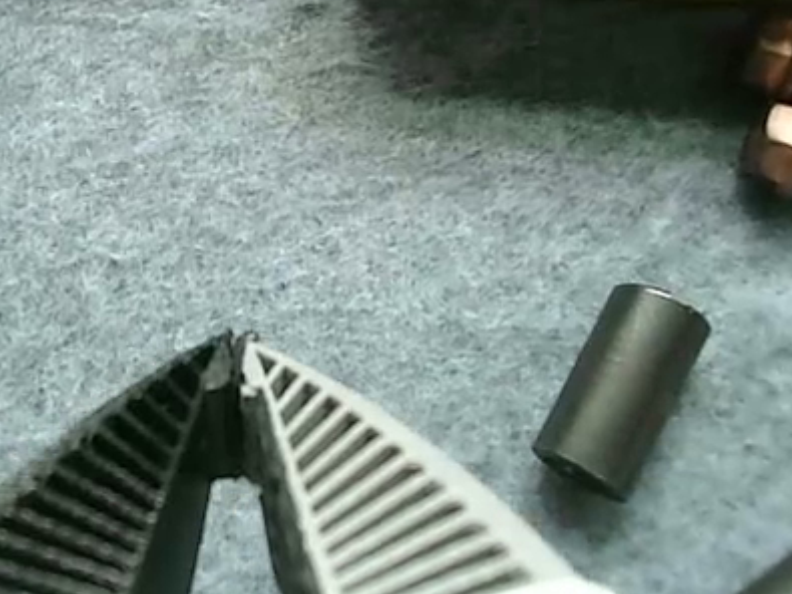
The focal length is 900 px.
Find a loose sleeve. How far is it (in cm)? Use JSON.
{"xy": [620, 394], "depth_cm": 15.1}
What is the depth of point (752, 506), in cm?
15.4
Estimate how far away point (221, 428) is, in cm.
11.7
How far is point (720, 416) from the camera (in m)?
0.160
